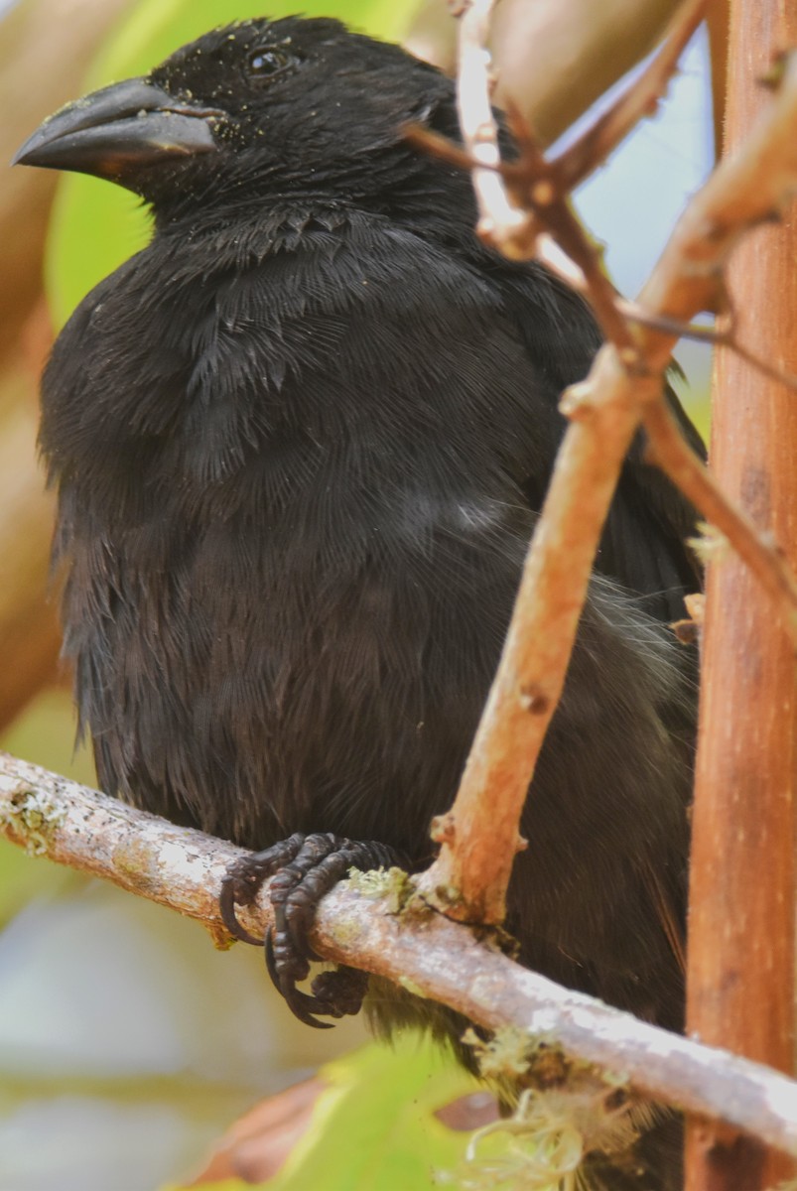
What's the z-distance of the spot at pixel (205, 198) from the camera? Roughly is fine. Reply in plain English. Somewhere near 8 inches.
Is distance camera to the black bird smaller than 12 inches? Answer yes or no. yes
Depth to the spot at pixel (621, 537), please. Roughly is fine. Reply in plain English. 8 inches, roughly.
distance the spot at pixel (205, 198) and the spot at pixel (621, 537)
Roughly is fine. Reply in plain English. It's about 2 inches.
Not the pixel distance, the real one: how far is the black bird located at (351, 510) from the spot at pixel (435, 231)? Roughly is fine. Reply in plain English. 1 inch
